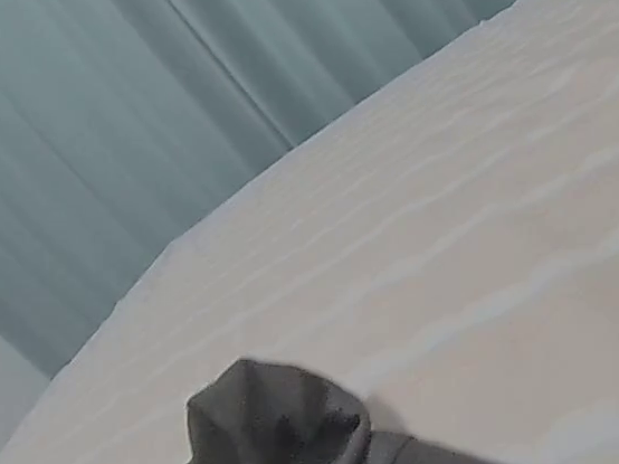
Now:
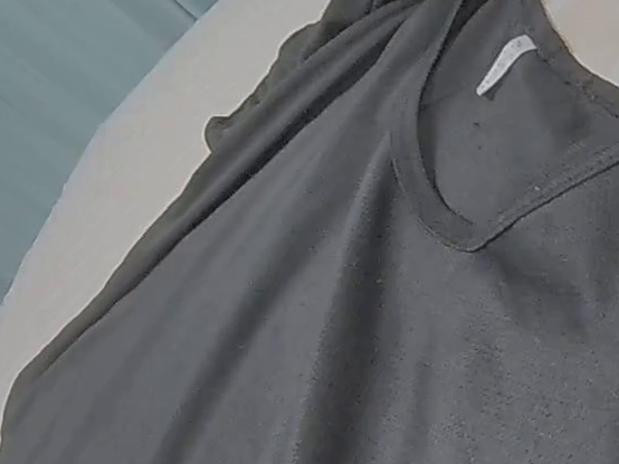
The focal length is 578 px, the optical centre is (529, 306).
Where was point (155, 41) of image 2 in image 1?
[248, 161]
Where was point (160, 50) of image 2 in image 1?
[251, 171]
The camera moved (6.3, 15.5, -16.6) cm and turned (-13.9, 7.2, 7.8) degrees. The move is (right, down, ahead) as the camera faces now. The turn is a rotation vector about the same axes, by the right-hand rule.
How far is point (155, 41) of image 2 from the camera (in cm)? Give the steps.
Match in image 1: (248, 161)
Lens distortion: too large to triangulate
Estimated depth ≈ 142.0 cm
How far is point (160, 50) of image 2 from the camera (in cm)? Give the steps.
Match in image 1: (251, 171)
Lens distortion: too large to triangulate
Estimated depth ≈ 144.2 cm
